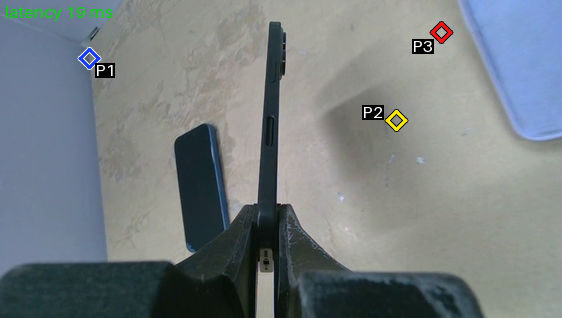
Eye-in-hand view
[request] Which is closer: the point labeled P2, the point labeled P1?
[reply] The point labeled P2
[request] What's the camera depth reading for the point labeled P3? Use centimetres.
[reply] 21.9 centimeters
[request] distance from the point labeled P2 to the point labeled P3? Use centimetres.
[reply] 7.4 centimeters
